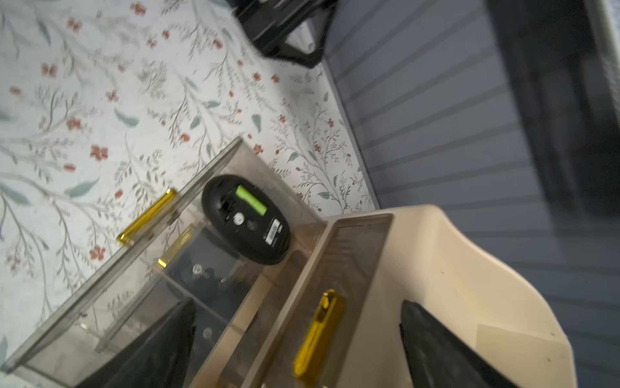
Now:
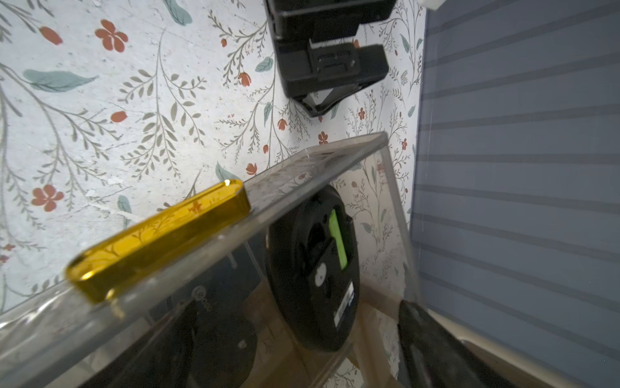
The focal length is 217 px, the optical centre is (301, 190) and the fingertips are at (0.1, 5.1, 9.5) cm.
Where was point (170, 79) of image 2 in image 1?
[139, 160]
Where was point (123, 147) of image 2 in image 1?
[127, 209]
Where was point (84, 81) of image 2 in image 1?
[94, 183]
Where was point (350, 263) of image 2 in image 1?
[268, 210]
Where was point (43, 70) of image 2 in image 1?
[72, 186]
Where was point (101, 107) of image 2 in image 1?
[107, 193]
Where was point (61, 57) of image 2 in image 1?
[78, 176]
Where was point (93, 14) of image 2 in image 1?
[85, 146]
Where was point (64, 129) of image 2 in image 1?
[93, 213]
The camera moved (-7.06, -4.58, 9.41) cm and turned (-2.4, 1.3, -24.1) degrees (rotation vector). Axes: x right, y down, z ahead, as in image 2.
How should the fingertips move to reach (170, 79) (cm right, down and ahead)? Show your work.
Same point in image 1: (139, 160)
Lens distortion: small, but non-square pixels can throw off triangulation
Estimated depth ~ 16.5 cm
Right of the camera ~ -9.9 cm
Down from the camera ~ -7.8 cm
Offset = (right, down, depth) - fingertips = (-9.9, -7.8, 16.5) - (0.1, 5.1, 9.5) = (-10.0, -12.9, 7.0) cm
Between the fingers? no
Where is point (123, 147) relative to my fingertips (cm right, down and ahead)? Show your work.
Same point in image 1: (127, 209)
Lens distortion: small, but non-square pixels can throw off triangulation
Estimated depth ~ 15.3 cm
Right of the camera ~ -12.5 cm
Down from the camera ~ -2.8 cm
Offset = (right, down, depth) - fingertips = (-12.5, -2.8, 15.3) - (0.1, 5.1, 9.5) = (-12.6, -7.9, 5.8) cm
Between the fingers? no
